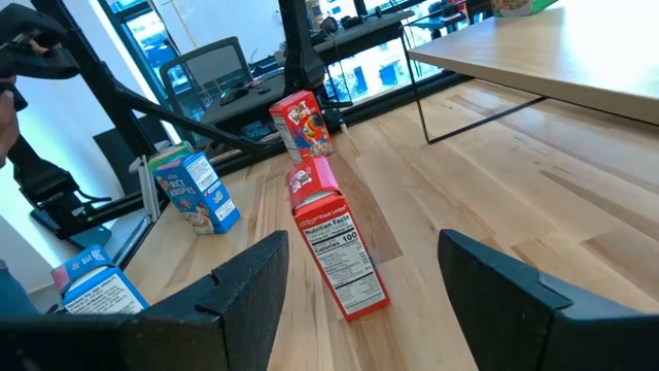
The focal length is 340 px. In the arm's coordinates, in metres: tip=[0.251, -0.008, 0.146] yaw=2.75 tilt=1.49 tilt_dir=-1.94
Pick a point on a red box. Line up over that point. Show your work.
Red box: at (323, 215)
Spot straight below the gripper: below the image
Error right in the image ≈ -0.037 m
Error up in the image ≈ 0.113 m
Image right, in the arm's axes = (cos(yaw), sin(yaw)) = (cos(2.75), sin(2.75)) = (-0.924, 0.382)
Image up, in the arm's axes = (-sin(yaw), cos(yaw)) = (-0.382, -0.924)
Move = error right × image right + error up × image up = -0.037 × (-0.924, 0.382) + 0.113 × (-0.382, -0.924) = (-0.009, -0.119) m
Target = tip + move = (0.251, -0.008) + (-0.009, -0.119) = (0.242, -0.127) m
Length of the move = √((-0.009)² + (-0.119)²) = 0.119 m
Already lined up (within 0.02 m)? 0.119 ≥ 0.02, so no
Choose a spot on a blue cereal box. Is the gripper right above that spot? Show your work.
Blue cereal box: at (186, 176)
Spot straight below the gripper: below the image
Error right in the image ≈ -0.248 m
Error up in the image ≈ 0.337 m
Image right, in the arm's axes = (cos(yaw), sin(yaw)) = (cos(2.75), sin(2.75)) = (-0.924, 0.382)
Image up, in the arm's axes = (-sin(yaw), cos(yaw)) = (-0.382, -0.924)
Move = error right × image right + error up × image up = -0.248 × (-0.924, 0.382) + 0.337 × (-0.382, -0.924) = (0.100, -0.406) m
Target = tip + move = (0.251, -0.008) + (0.100, -0.406) = (0.351, -0.414) m
Length of the move = √(0.100² + (-0.406)²) = 0.418 m
Lined up (within 0.02 m)? 0.418 ≥ 0.02, so no
